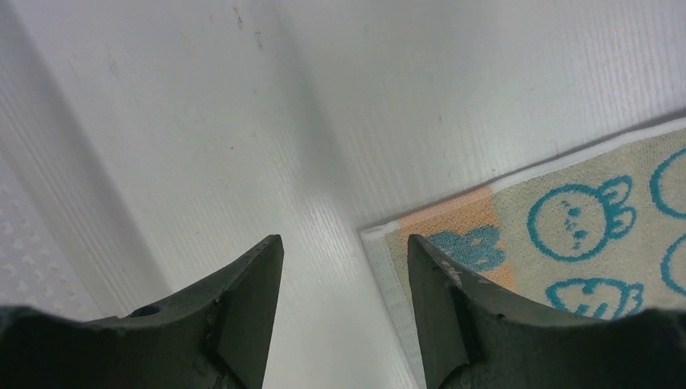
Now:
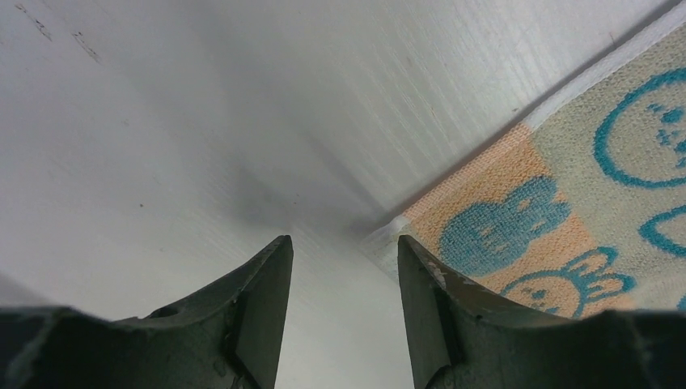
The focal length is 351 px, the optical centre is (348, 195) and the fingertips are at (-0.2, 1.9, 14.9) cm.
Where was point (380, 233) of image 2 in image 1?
[377, 230]
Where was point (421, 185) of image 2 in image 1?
[414, 205]
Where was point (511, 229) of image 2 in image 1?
[464, 257]
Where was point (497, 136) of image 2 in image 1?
[471, 189]
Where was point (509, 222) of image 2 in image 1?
[463, 251]
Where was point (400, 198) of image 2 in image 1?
[397, 210]
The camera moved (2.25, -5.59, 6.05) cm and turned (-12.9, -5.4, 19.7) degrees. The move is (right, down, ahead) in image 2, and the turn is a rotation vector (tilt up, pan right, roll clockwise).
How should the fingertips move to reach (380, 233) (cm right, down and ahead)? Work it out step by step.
Match in image 1: (377, 230)
Lens distortion: small
With the camera's turn undone = (377, 230) rotated by (12.9, 5.4, -19.7) degrees = (407, 134)
Disparity in y = 134 − 233 = -99 px
Pixels from centre = 134 − 195 = -61 px
Depth = (focal length × move down − pixels from centre × move ahead) ÷ disparity = (351 × (-5.59) − (-61) × 6.05) ÷ (-99) = (-1962.09 − (-369.05)) ÷ (-99) = -1593.04 ÷ (-99) = 16.1 cm
Right of the camera = (x − centre x) × depth ÷ focal length = (380 − 348) × 16.1 ÷ 351 = 1.5 cm
Down from the camera = (y − centre y) × depth ÷ focal length = (233 − 195) × 16.1 ÷ 351 = 1.7 cm
From the fingertips = (right, down, depth) − fingertips = (1.5, 1.7, 16.1) − (-0.2, 1.9, 14.9) = (1.7, -0.2, 1.2) cm
Between the fingers? maybe
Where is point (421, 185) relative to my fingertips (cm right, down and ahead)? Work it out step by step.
Match in image 1: (414, 205)
Lens distortion: small
With the camera's turn undone = (414, 205) rotated by (12.9, 5.4, -19.7) degrees = (436, 96)
Disparity in y = 96 − 185 = -89 px
Pixels from centre = 96 − 195 = -99 px
Depth = (focal length × move down − pixels from centre × move ahead) ÷ disparity = (351 × (-5.59) − (-99) × 6.05) ÷ (-89) = (-1962.09 − (-598.95)) ÷ (-89) = -1363.14 ÷ (-89) = 15.3 cm
Right of the camera = (x − centre x) × depth ÷ focal length = (421 − 348) × 15.3 ÷ 351 = 3.2 cm
Down from the camera = (y − centre y) × depth ÷ focal length = (185 − 195) × 15.3 ÷ 351 = -0.4 cm
From the fingertips = (right, down, depth) − fingertips = (3.2, -0.4, 15.3) − (-0.2, 1.9, 14.9) = (3.4, -2.3, 0.4) cm
Between the fingers? no
